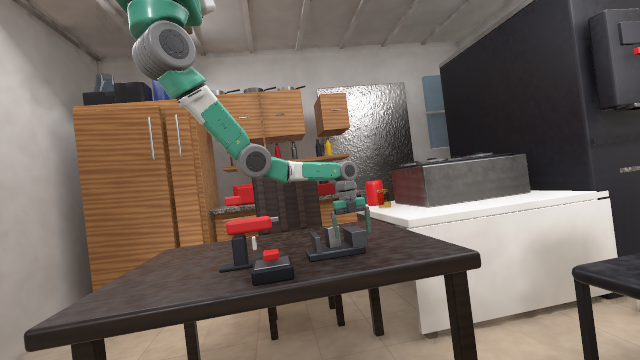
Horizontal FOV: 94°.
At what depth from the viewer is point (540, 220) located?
1.969 metres

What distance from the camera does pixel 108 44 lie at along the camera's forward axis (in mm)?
3568

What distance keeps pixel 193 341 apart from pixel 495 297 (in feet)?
6.190

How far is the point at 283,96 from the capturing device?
3.493 meters

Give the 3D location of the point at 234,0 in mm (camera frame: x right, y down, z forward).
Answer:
(-873, -1833, 3039)

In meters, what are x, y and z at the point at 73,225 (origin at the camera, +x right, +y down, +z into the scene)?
(-2.517, 0.465, 3.038)

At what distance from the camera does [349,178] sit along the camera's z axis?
1.054 metres

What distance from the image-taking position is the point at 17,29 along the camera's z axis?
262.1 cm

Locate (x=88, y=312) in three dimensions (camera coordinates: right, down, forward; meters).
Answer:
(-0.660, 0.378, 0.849)

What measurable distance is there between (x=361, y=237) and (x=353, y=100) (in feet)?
11.412

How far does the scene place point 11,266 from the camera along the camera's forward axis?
7.491 feet

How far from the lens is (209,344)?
6.946 feet

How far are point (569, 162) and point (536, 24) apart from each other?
110.0 cm

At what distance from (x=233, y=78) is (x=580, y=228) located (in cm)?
402.6

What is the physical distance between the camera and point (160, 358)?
6.591ft

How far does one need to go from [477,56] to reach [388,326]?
2667mm

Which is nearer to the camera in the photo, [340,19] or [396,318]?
[396,318]

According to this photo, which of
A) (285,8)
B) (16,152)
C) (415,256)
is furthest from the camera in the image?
(285,8)

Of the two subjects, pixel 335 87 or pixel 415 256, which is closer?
pixel 415 256

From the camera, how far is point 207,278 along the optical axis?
105.0 cm

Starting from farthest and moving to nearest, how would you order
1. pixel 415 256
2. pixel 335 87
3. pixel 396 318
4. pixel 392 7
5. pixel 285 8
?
pixel 335 87 → pixel 392 7 → pixel 285 8 → pixel 396 318 → pixel 415 256

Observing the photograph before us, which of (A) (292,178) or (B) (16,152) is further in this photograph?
(B) (16,152)

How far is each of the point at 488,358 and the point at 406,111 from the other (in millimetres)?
3467
